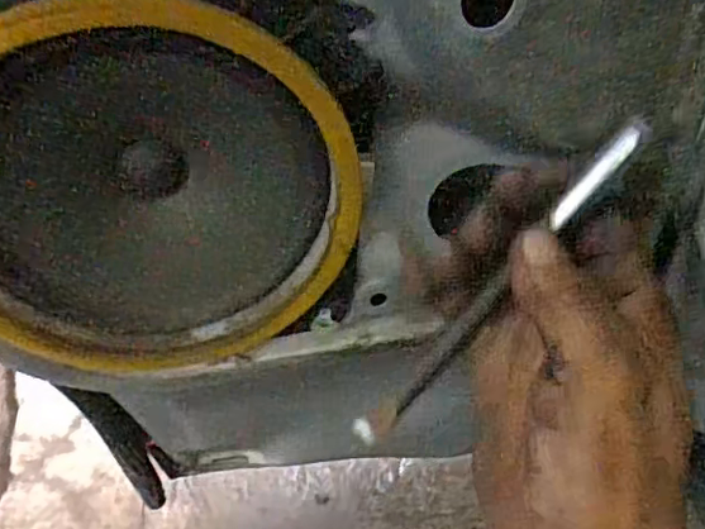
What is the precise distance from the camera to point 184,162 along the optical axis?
11.66 inches

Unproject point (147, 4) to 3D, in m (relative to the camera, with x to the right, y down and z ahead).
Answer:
(-0.065, -0.083, 0.232)

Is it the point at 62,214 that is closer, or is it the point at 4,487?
the point at 62,214

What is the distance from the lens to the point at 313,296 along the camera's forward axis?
0.313 m

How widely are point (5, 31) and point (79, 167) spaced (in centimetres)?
7.0

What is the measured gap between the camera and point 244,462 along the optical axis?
50.7cm

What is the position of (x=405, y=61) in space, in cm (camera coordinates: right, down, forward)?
(2.1, -7.9, 27.7)

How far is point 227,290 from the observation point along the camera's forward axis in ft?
1.063

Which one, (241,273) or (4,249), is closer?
(4,249)

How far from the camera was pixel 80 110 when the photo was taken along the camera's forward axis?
0.889ft

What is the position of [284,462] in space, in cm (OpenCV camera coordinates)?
(-4.8, 13.9, 50.4)

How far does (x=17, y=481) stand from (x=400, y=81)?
3.084 feet

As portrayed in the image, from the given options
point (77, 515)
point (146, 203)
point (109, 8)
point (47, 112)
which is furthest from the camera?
point (77, 515)

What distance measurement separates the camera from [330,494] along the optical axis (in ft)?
3.176

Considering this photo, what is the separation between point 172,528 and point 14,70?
0.815 m

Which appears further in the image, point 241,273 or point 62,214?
point 241,273

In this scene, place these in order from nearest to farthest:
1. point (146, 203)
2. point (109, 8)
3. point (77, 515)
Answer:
point (109, 8) → point (146, 203) → point (77, 515)

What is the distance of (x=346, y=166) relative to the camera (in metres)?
0.278

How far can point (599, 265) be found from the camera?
0.779 feet

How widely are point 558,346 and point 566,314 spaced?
11mm

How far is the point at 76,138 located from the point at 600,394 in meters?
0.210

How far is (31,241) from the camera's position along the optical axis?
11.40 inches

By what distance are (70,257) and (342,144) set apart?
12.3 cm
